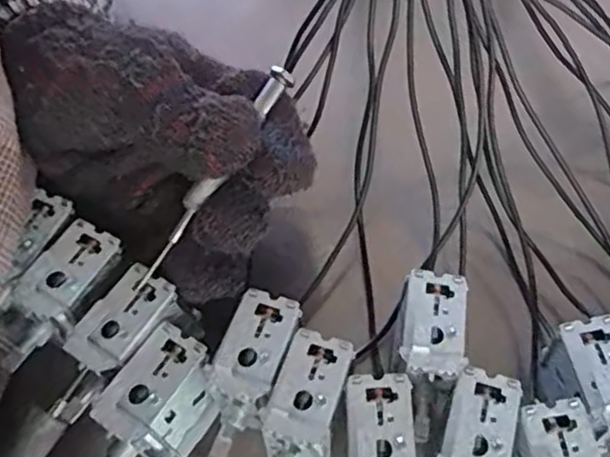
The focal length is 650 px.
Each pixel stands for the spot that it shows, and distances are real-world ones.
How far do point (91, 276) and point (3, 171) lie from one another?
0.051 meters

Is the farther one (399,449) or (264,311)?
(264,311)

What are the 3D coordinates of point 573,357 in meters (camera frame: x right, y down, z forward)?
(0.096, 0.045, 0.231)

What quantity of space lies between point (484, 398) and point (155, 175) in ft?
0.480

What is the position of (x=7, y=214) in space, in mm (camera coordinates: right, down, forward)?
(-101, -6, 231)

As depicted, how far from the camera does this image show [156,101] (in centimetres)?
23.5

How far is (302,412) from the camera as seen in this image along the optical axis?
22.4 cm

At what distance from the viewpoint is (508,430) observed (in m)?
0.219

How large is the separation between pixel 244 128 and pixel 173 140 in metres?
0.027

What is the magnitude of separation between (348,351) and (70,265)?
4.29 inches

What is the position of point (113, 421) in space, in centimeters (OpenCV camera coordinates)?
(-6.2, 6.2, 22.8)

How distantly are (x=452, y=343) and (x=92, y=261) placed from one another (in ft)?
0.452

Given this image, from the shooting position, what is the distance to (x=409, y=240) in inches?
15.64

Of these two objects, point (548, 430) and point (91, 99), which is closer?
point (548, 430)

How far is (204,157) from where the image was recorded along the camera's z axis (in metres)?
0.231

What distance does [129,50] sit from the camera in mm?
247

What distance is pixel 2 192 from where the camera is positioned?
23.0 centimetres

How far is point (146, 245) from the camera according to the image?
0.915ft

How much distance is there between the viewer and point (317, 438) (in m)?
0.218

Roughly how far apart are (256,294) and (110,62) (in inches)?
4.01
